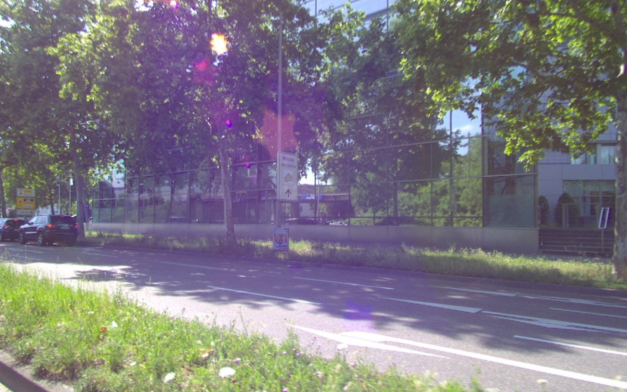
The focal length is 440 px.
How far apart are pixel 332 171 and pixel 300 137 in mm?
16281

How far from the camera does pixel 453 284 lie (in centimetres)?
1188

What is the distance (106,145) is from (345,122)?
52.9ft

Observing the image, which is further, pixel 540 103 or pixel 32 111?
pixel 32 111

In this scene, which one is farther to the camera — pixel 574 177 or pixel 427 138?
pixel 574 177

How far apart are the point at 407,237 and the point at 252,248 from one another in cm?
996

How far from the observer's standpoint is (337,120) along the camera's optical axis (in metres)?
20.8

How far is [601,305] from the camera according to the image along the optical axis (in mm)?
9077

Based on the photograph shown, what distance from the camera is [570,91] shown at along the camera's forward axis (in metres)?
12.5

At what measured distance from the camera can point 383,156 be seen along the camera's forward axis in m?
30.6

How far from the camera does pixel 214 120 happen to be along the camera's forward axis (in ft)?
67.3

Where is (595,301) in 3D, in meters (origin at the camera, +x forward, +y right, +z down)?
(9.49, 5.64, 2.07)

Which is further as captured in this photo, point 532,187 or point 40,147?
point 40,147

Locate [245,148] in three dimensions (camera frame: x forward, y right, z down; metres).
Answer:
(19.07, -2.99, -2.00)

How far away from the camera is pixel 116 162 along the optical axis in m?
32.7

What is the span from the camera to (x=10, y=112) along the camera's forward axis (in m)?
24.6

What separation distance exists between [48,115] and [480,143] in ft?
76.6

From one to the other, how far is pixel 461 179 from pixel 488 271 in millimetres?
10307

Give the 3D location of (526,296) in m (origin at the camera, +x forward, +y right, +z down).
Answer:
(10.01, 4.56, 2.12)

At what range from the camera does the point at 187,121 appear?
2109 cm

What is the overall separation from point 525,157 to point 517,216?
613 centimetres

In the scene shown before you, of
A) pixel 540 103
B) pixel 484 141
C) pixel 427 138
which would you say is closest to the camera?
pixel 540 103

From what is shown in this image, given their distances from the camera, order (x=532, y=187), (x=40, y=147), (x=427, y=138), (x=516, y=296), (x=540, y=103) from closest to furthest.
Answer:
(x=516, y=296) → (x=540, y=103) → (x=532, y=187) → (x=427, y=138) → (x=40, y=147)
